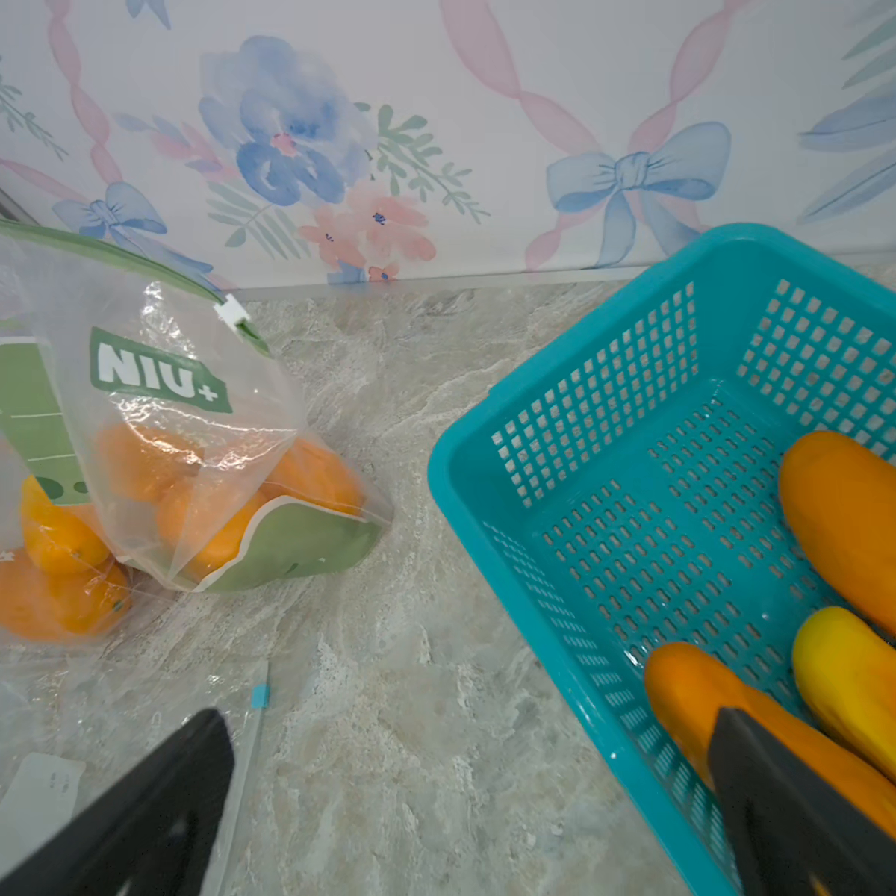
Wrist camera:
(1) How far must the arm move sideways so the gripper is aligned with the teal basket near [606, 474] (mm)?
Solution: 96 mm right
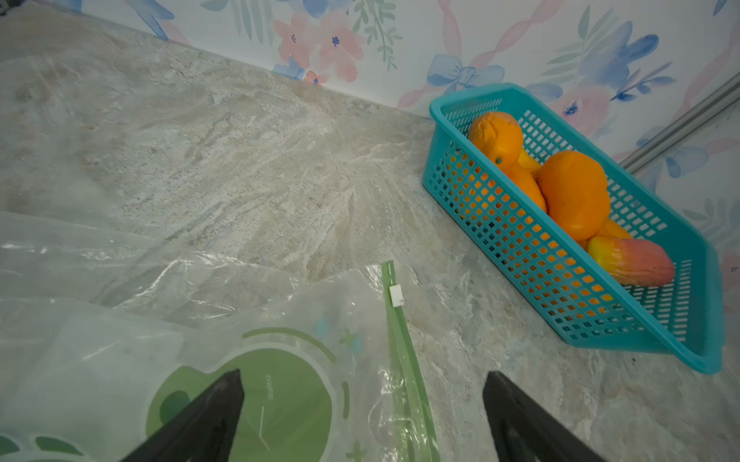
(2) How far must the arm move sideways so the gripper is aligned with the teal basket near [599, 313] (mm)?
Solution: 237 mm right
